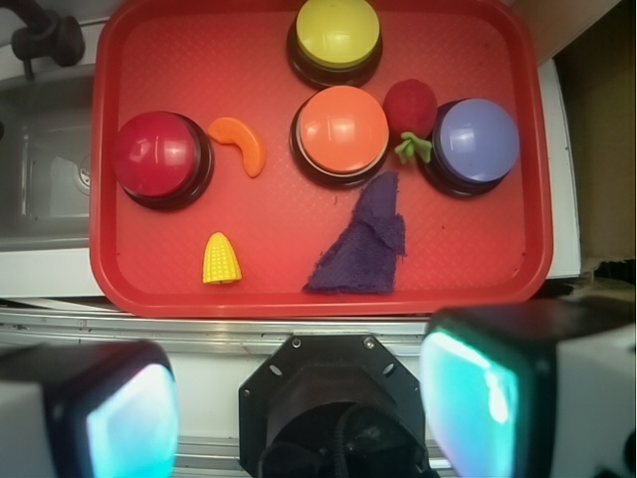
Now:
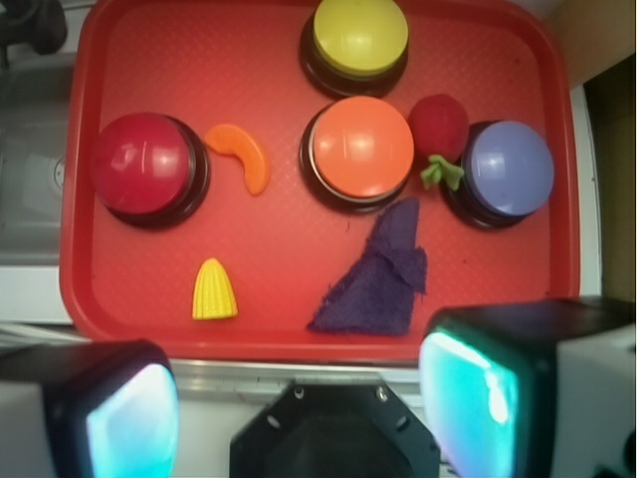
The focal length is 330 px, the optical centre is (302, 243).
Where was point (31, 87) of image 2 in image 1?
[56, 95]
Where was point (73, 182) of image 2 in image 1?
[98, 174]
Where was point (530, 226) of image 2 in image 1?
[503, 194]
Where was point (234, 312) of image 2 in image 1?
[238, 276]
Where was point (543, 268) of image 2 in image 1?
[518, 231]
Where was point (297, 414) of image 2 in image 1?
[295, 363]
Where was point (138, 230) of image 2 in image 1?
[155, 212]
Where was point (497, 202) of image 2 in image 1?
[467, 172]
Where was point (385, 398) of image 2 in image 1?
[372, 346]
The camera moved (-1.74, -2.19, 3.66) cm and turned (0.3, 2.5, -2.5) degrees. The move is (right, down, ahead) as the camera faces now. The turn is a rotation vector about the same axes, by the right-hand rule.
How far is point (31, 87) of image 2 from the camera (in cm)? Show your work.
Match in image 1: (56, 95)
Lens distortion: too large to triangulate
Estimated depth ≈ 24.9 cm
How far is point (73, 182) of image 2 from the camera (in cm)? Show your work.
Match in image 1: (98, 174)
Lens distortion: too large to triangulate
Estimated depth ≈ 23.2 cm
